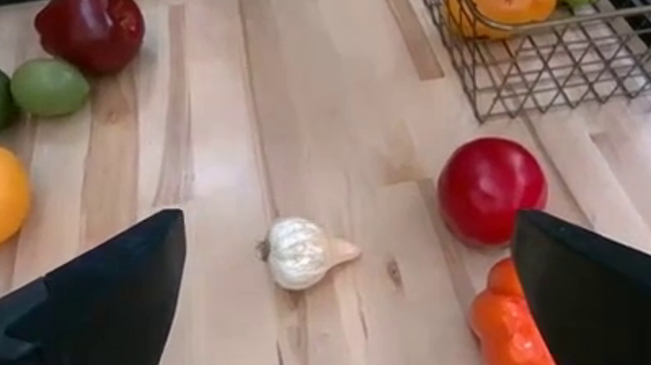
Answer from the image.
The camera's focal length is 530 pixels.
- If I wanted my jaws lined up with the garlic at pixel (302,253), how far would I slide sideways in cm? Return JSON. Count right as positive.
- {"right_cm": -1.6}
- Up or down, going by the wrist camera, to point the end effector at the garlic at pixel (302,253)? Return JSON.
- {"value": "down"}
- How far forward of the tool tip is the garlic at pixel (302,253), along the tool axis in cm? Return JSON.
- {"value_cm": 18.5}
